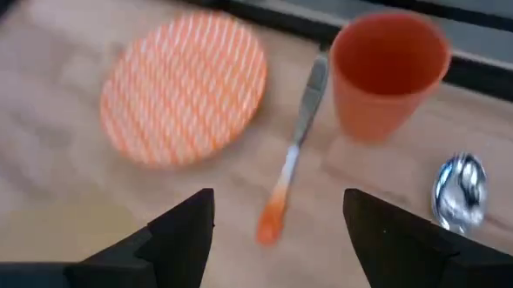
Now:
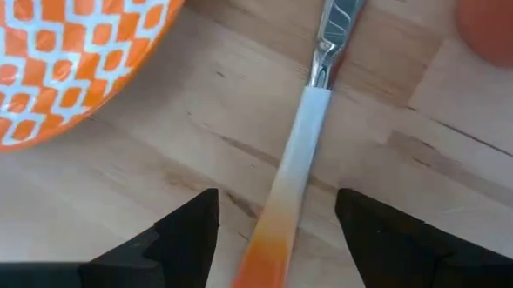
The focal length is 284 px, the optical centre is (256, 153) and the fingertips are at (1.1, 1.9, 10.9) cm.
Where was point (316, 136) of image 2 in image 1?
[294, 161]
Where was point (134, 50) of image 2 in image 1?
[231, 134]
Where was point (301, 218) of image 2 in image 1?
[287, 195]
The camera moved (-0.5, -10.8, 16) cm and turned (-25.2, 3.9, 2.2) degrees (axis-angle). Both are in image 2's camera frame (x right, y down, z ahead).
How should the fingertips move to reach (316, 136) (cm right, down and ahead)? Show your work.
Same point in image 1: (294, 161)
Lens distortion: small
Corrected for the turn = (294, 161) rotated by (25.2, -3.9, -2.2) degrees = (274, 28)
Disparity in y = 28 − 136 = -108 px
Pixels from centre = 28 − 153 = -125 px
Depth = (focal length × move down − pixels from centre × move ahead) ÷ disparity = (284 × (-10.8) − (-125) × 16) ÷ (-108) = (-3067.2 − (-2000)) ÷ (-108) = -1067.2 ÷ (-108) = 9.9 cm
Right of the camera = (x − centre x) × depth ÷ focal length = (316 − 256) × 9.9 ÷ 284 = 2.1 cm
Down from the camera = (y − centre y) × depth ÷ focal length = (136 − 153) × 9.9 ÷ 284 = -0.6 cm
From the fingertips = (right, down, depth) − fingertips = (2.1, -0.6, 9.9) − (1.1, 1.9, 10.9) = (1.0, -2.5, -1.0) cm
Between the fingers? no
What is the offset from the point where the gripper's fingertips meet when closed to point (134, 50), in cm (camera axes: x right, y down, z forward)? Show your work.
Same point in image 1: (231, 134)
Lens distortion: small
Corrected for the turn = (231, 134) rotated by (25.2, -3.9, -2.2) degrees = (203, -4)
Disparity in x = 203 − 134 = 69 px
Pixels from centre = 203 − 256 = -53 px
Depth = (focal length × move right − pixels from centre × move ahead) ÷ disparity = (284 × (-0.5) − (-53) × 16) ÷ 69 = (-142 − (-848)) ÷ 69 = 706 ÷ 69 = 10.2 cm
Right of the camera = (x − centre x) × depth ÷ focal length = (134 − 256) × 10.2 ÷ 284 = -4.4 cm
Down from the camera = (y − centre y) × depth ÷ focal length = (50 − 153) × 10.2 ÷ 284 = -3.7 cm
From the fingertips = (right, down, depth) − fingertips = (-4.4, -3.7, 10.2) − (1.1, 1.9, 10.9) = (-5.5, -5.6, -0.7) cm
Between the fingers? no
